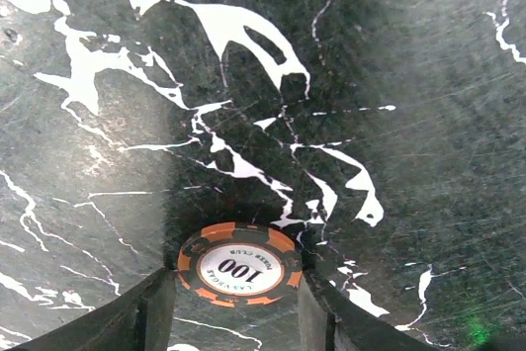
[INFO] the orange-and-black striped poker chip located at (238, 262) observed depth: 13.4 centimeters
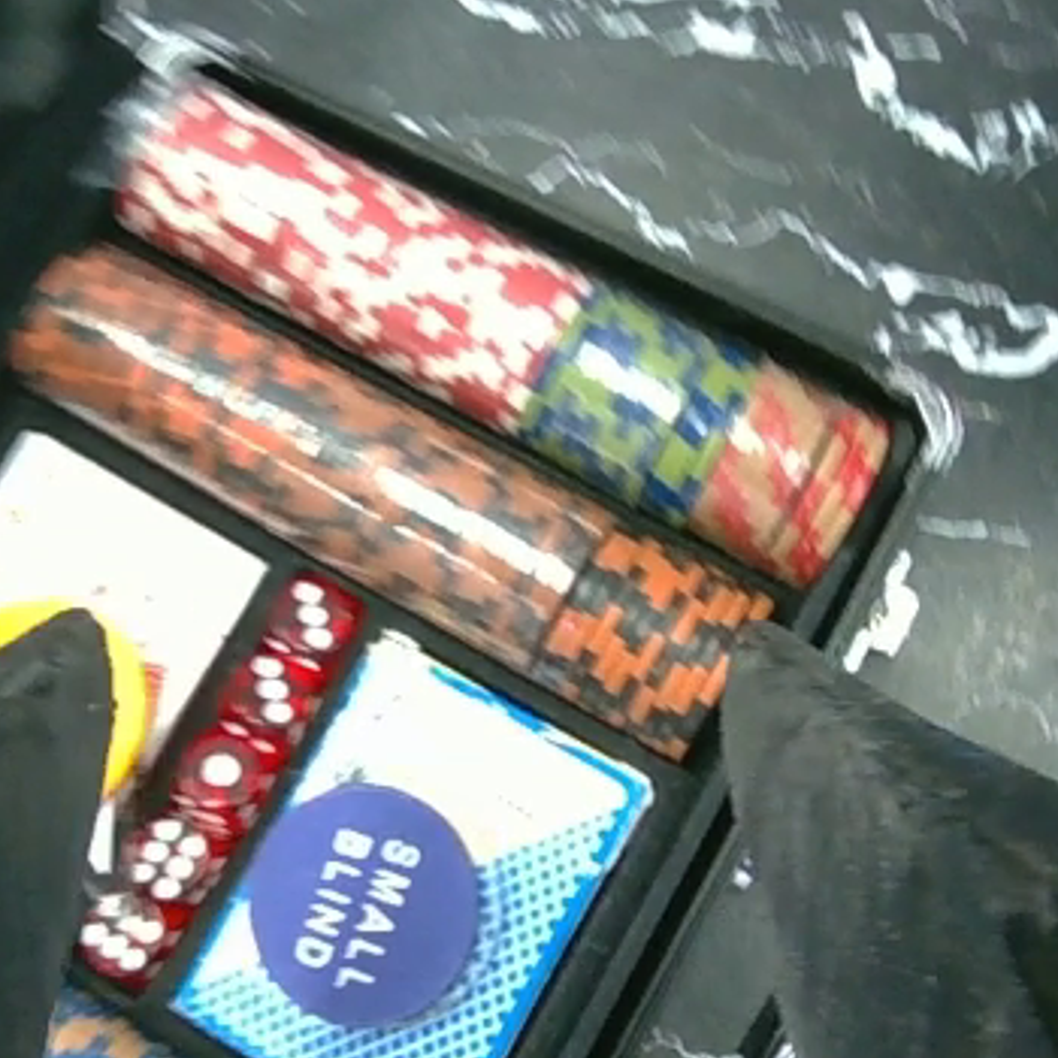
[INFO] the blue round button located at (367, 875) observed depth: 26.3 centimeters
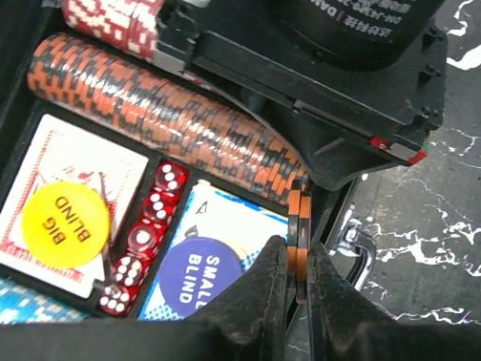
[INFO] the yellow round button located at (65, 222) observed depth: 22.8 centimeters
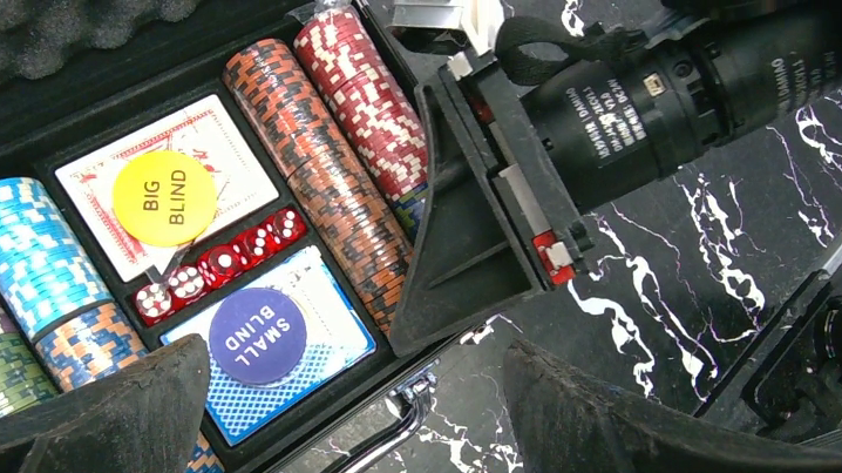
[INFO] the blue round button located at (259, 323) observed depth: 24.9 centimeters
